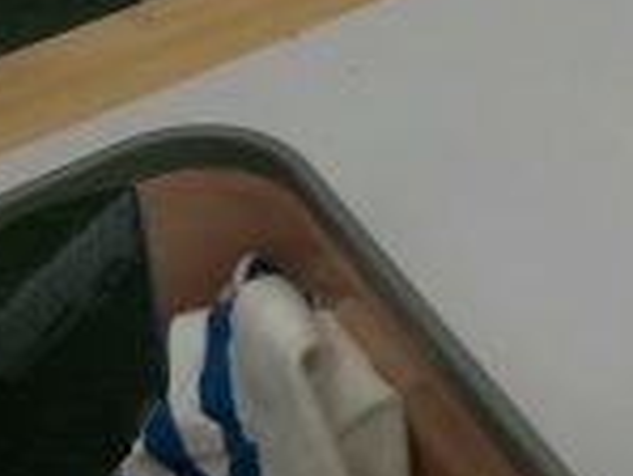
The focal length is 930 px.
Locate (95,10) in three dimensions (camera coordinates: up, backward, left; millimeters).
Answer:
(401, -1742, 378)

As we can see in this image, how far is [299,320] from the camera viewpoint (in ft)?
0.73

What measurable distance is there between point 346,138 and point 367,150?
0.01 m

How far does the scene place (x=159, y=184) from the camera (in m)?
0.25

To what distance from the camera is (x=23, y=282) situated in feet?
0.26

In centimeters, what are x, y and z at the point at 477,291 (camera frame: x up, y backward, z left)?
(-1.8, -30.6, -5.4)

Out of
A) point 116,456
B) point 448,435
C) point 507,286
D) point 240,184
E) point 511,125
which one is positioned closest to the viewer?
point 116,456

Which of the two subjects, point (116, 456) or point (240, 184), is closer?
point (116, 456)

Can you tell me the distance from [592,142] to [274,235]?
5.91 inches

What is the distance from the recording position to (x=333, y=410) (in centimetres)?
22.1

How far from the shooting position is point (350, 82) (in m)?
0.39

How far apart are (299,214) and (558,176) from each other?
136 millimetres

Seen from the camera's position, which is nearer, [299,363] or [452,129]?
[299,363]

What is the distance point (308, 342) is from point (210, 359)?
3.5cm

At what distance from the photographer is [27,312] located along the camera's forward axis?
0.08 metres

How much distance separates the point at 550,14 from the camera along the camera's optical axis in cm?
40.3

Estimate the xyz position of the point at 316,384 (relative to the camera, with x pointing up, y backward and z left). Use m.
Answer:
(-0.035, -0.221, -0.001)

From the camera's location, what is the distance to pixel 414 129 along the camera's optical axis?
36.6 centimetres

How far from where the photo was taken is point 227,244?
26.5cm

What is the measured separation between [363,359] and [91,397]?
14.8 centimetres

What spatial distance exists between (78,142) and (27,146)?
22 mm

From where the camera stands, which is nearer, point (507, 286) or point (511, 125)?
point (507, 286)

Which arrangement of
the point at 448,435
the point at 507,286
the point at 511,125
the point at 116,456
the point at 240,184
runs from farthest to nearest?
the point at 511,125, the point at 507,286, the point at 240,184, the point at 448,435, the point at 116,456
